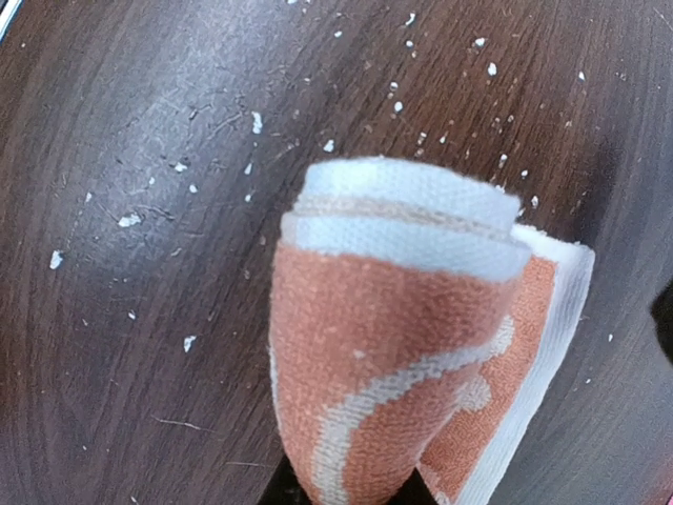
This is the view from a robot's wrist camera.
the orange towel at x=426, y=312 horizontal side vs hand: Right.
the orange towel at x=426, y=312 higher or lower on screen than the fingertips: Higher.
